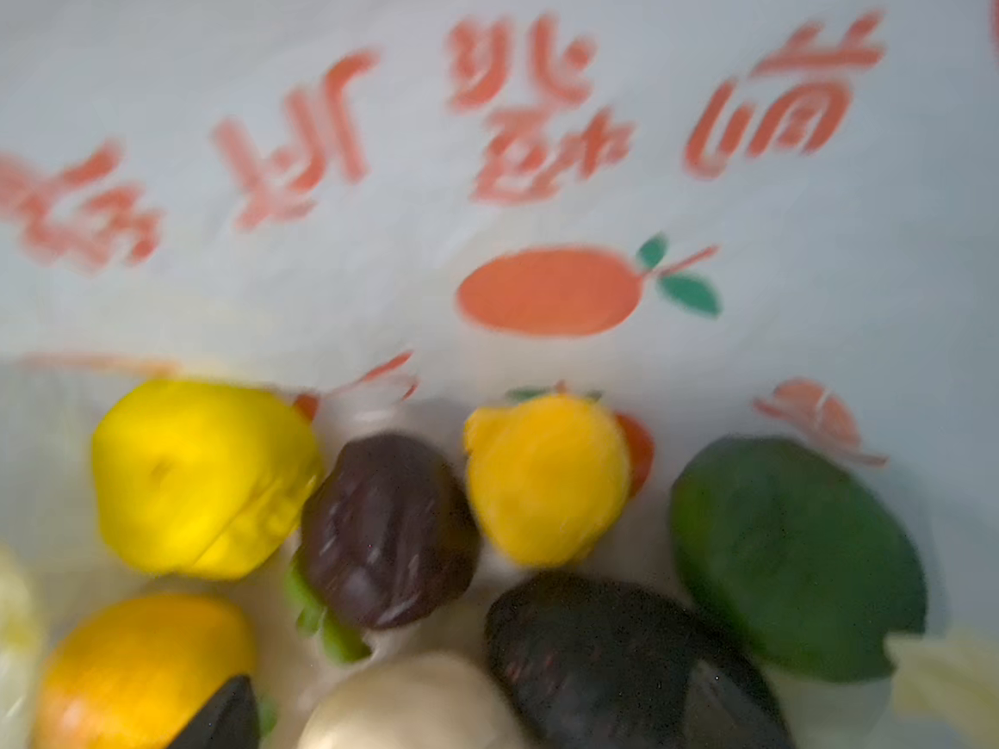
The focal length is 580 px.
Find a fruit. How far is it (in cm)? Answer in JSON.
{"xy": [203, 476], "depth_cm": 17.4}
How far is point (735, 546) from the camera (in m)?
0.17
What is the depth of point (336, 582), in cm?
17.1
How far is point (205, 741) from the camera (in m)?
0.08
